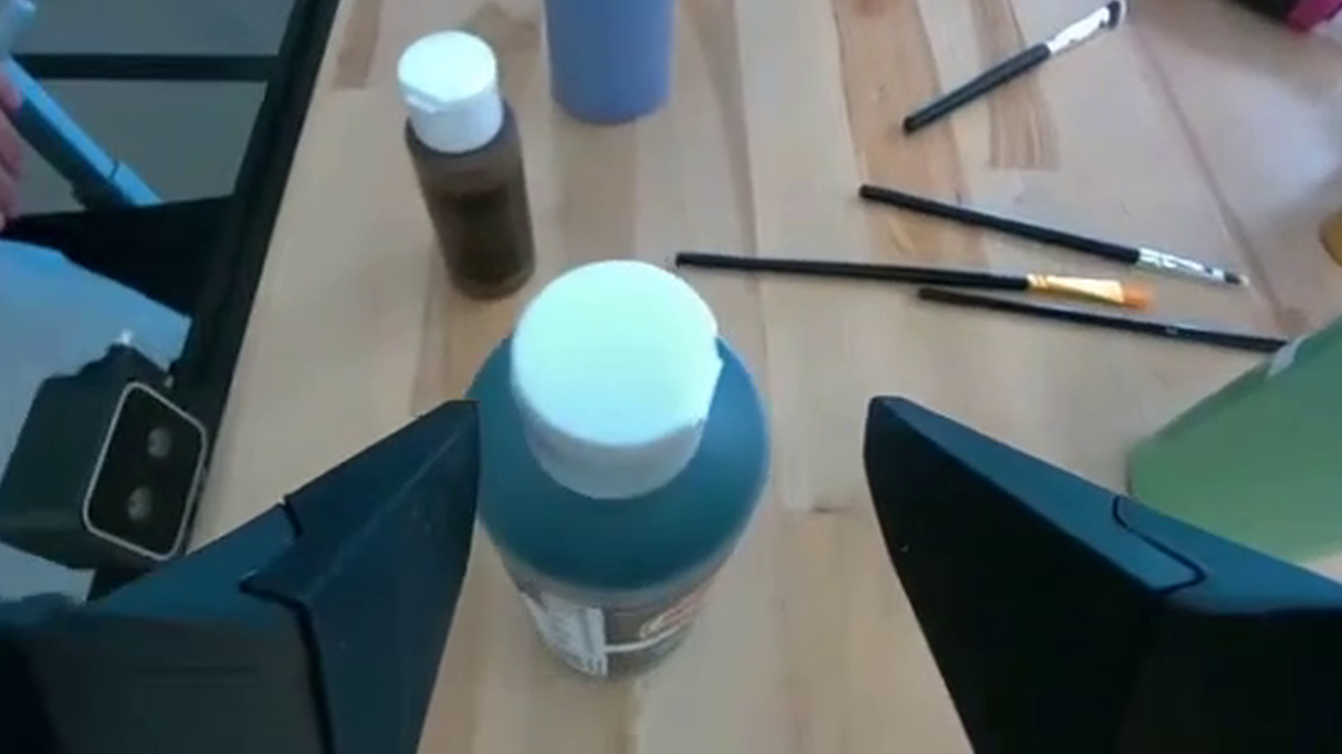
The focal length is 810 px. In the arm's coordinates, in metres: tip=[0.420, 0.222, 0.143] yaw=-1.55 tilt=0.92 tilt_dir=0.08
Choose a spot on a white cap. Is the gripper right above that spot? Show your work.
White cap: at (614, 461)
Where the gripper would land: (694, 438)
Offset right in the image ≈ -0.011 m
Offset up in the image ≈ -0.005 m
Image right, in the arm's axes = (cos(yaw), sin(yaw)) = (cos(-1.55), sin(-1.55)) = (0.021, -1.000)
Image up, in the arm's axes = (-sin(yaw), cos(yaw)) = (1.000, 0.021)
Move = offset right · image right + offset up · image up = -0.011 · (0.021, -1.000) + (-0.005) · (1.000, 0.021) = (-0.005, 0.011) m
Target = tip + move = (0.420, 0.222) + (-0.005, 0.011) = (0.415, 0.233) m
Distance to move = √((-0.005)² + 0.011²) = 0.012 m
Lined up (within 0.02 m)? 0.012 < 0.02, so yes
